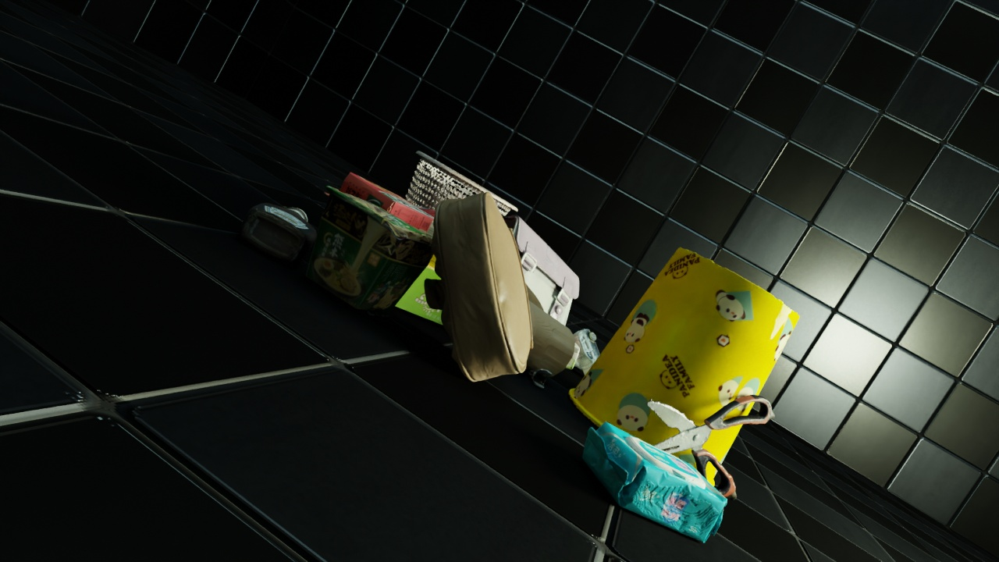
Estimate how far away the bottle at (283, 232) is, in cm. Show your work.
Opposite edges: (249, 210), (314, 241)
Real span ≈ 8.7 cm
Span in the image = √((314 − 249)² + (241 − 210)²) = 72 px
Focal length ≈ 720 px
Depth = focal length × real span ÷ span in the image = 720 × 8.7 ÷ 72 = 87.0 cm
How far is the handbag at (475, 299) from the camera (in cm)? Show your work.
Opposite edges: (460, 198), (496, 377)
Real span ≈ 20.6 cm
Span in the image = √((496 − 460)² + (377 − 198)²) = 183 px
Depth = focal length × real span ÷ span in the image = 720 × 20.6 ÷ 183 = 81.0 cm
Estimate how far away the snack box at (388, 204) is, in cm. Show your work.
Opposite edges: (343, 180), (432, 225)
Real span ≈ 14.0 cm
Span in the image = √((432 − 343)² + (225 − 180)²) = 100 px
Depth = focal length × real span ÷ span in the image = 720 × 14.0 ÷ 100 = 100.8 cm
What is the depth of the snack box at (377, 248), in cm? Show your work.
Opposite edges: (321, 215), (423, 271)
Real span ≈ 13.2 cm
Span in the image = √((423 − 321)² + (271 − 215)²) = 116 px
Depth = focal length × real span ÷ span in the image = 720 × 13.2 ÷ 116 = 81.9 cm
